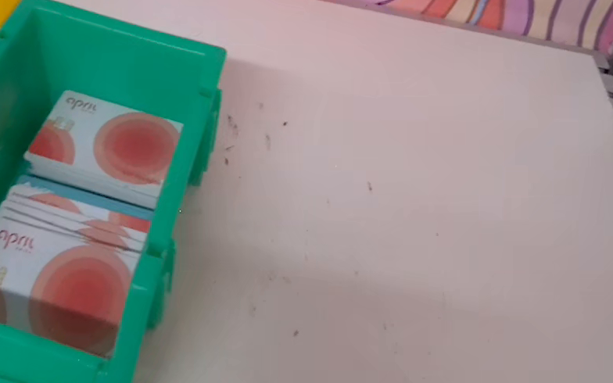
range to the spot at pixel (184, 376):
10.4 inches
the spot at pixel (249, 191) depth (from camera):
13.2 inches
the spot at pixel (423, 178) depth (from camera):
14.9 inches
